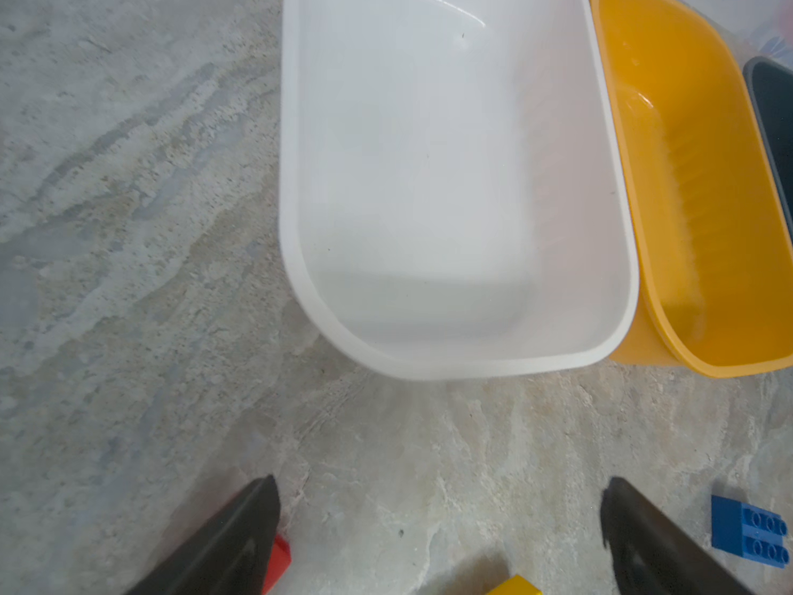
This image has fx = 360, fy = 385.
Which image half, right or left, should the arm drop a lid in so it is on the other side from the part of the yellow tub located at 719,320?

left

Would you agree or disagree that, from the camera's view, the blue brick located at 747,529 is not on the gripper's right?

disagree

